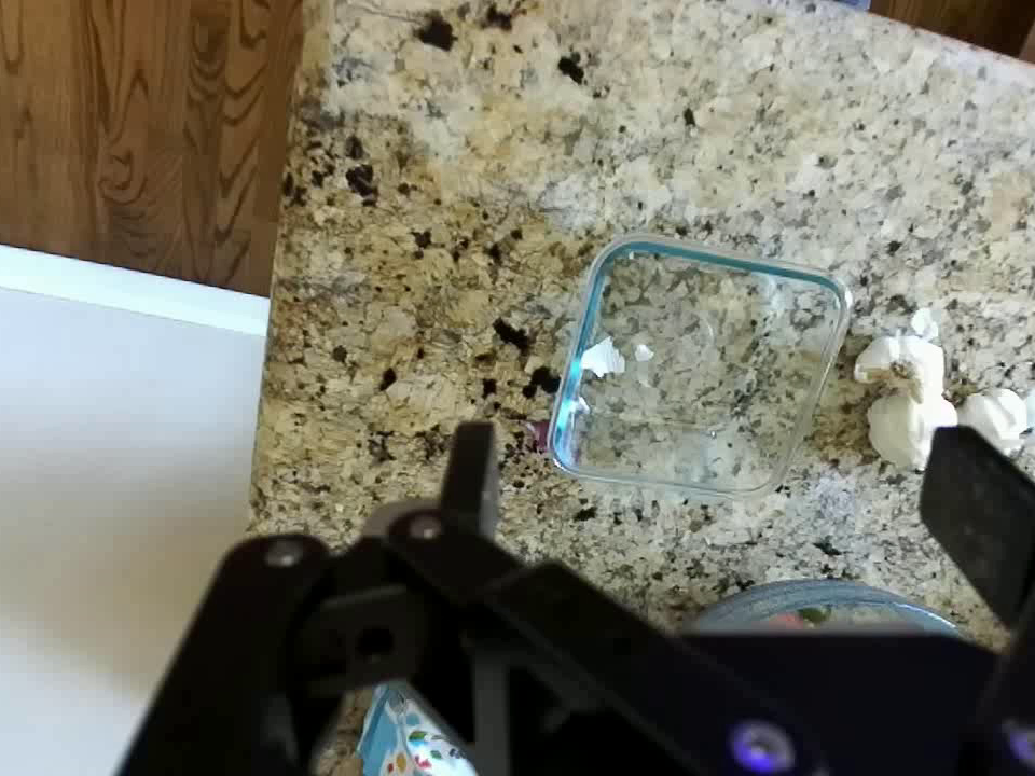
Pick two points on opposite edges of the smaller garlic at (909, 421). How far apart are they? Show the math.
True size: about 5.5 cm
Opposite edges: (882, 457), (928, 396)
Apparent size = sqrt((928 - 882)^2 + (457 - 396)^2) = 76 px
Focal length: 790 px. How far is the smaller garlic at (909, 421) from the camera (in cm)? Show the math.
Distance from the camera = focal length * true size / apparent size = 790 * 5.5 / 76 = 57.2 cm
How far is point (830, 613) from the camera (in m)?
0.578
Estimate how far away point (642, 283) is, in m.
0.524
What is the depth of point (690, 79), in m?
0.471
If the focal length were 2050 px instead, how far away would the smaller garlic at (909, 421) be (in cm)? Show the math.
Distance from the camera = focal length * true size / apparent size = 2050 * 5.5 / 76 = 148.4 cm
